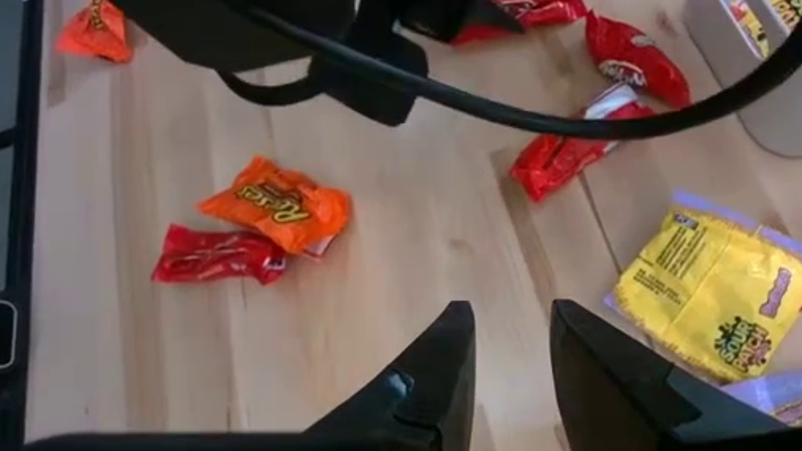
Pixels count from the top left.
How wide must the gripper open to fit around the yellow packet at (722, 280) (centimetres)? approximately 7.1 centimeters
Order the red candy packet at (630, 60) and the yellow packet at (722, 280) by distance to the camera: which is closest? the yellow packet
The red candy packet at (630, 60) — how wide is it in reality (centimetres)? approximately 2.9 centimeters
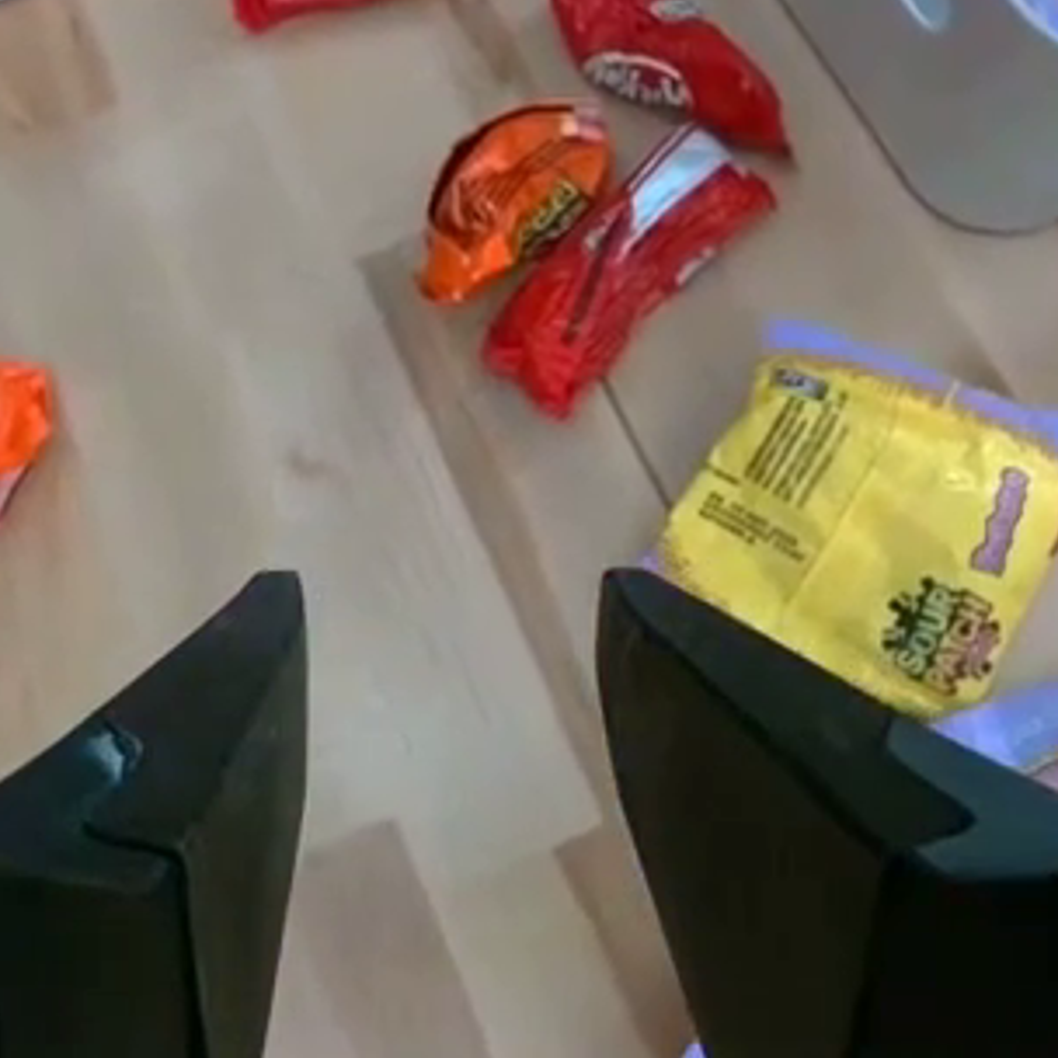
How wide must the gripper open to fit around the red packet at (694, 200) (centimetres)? approximately 2.8 centimeters
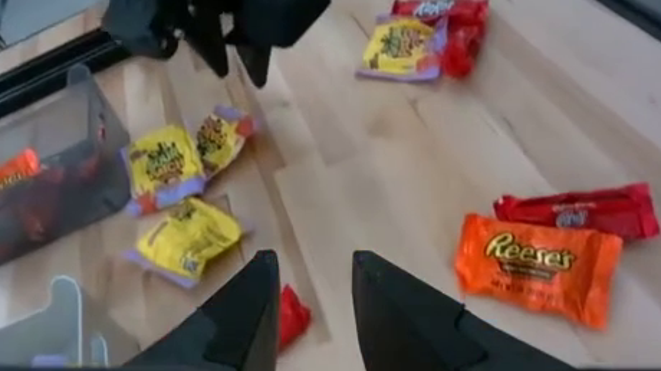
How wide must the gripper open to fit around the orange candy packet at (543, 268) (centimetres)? approximately 4.8 centimeters
